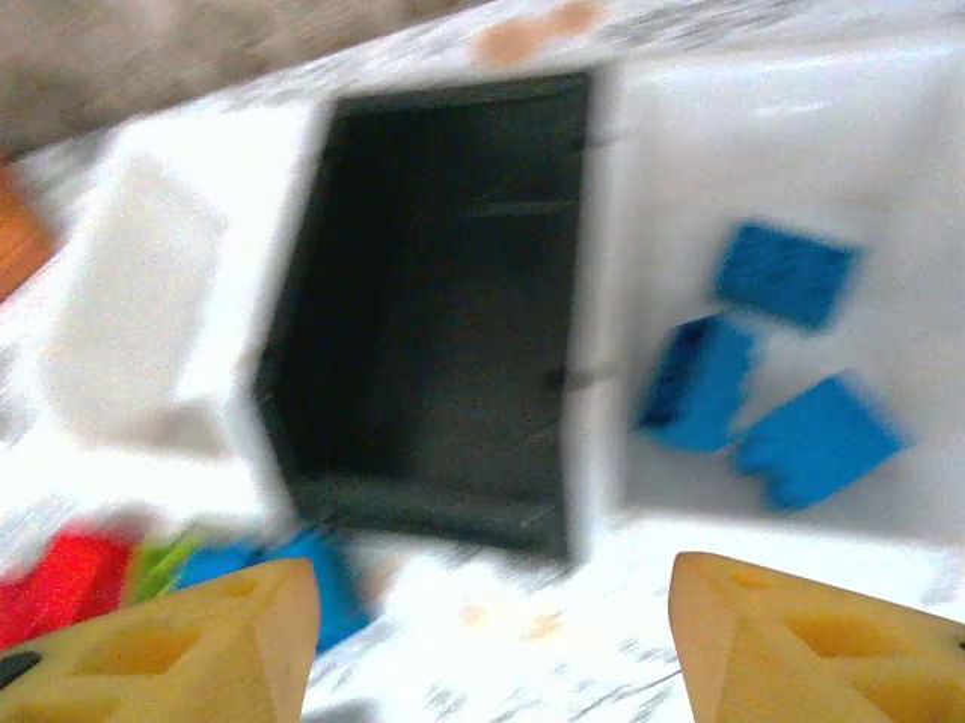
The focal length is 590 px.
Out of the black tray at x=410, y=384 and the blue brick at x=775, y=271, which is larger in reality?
The black tray

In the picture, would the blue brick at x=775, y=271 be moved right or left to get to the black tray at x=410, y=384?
Left

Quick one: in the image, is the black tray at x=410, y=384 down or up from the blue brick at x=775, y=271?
Down

